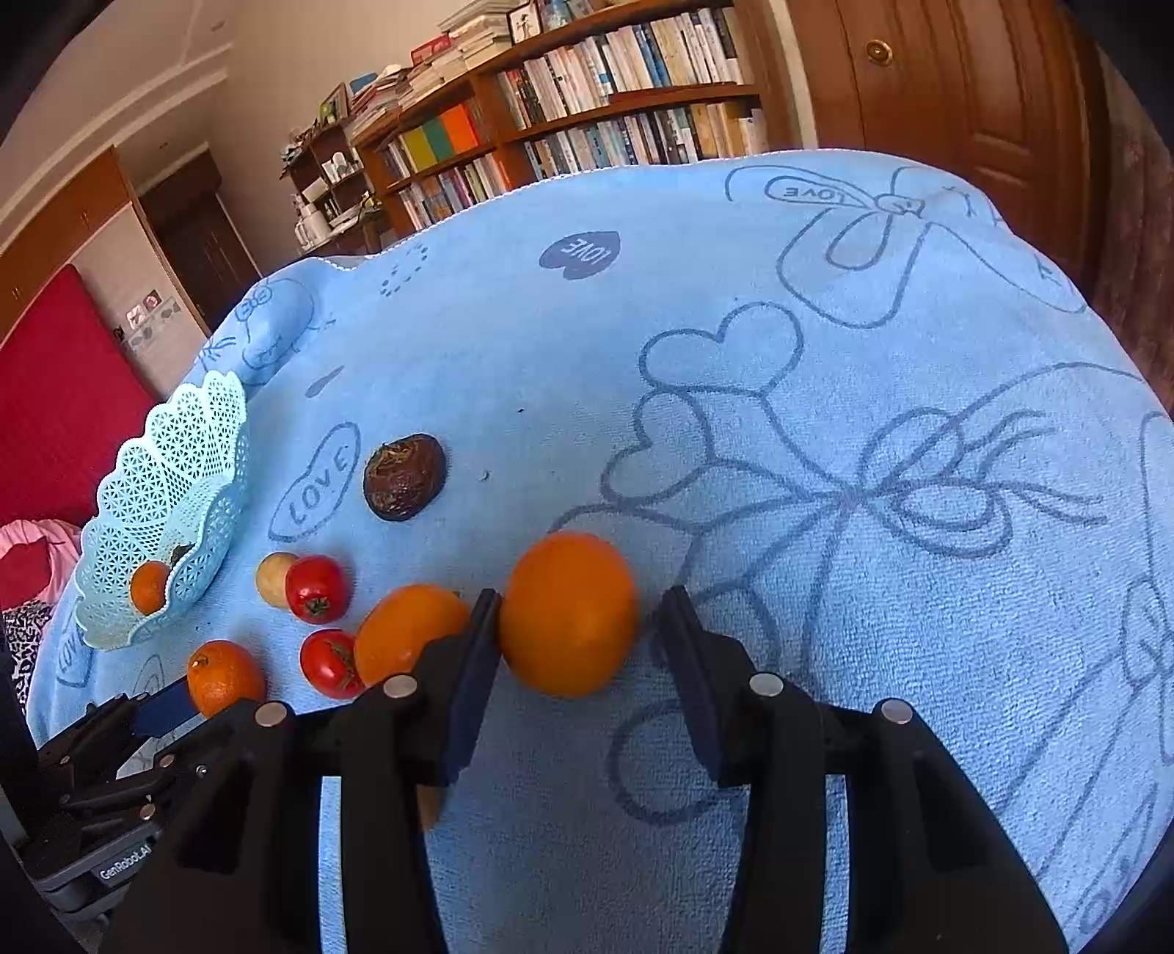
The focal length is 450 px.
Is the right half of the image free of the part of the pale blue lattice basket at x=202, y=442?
yes
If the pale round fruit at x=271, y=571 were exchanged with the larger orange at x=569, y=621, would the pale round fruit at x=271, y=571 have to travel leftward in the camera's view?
no
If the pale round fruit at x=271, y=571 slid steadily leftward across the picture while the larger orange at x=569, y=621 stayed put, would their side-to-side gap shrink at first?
no
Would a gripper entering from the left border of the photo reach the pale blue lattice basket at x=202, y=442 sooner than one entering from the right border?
yes
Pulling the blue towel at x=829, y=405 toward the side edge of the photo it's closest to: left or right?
right
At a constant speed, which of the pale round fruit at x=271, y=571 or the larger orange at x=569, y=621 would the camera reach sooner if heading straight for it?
the larger orange
